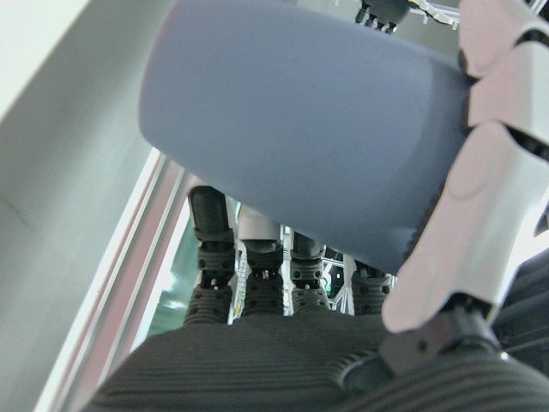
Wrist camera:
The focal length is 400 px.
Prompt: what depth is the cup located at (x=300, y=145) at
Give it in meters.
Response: 0.097 meters

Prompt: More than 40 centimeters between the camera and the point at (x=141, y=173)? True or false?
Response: True

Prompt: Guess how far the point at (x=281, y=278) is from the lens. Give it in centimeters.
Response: 19.3 centimeters

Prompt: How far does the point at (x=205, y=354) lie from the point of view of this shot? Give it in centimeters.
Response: 8.3 centimeters

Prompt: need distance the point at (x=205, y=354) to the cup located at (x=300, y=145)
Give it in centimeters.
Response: 5.2 centimeters

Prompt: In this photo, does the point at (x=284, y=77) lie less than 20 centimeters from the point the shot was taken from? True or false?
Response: True

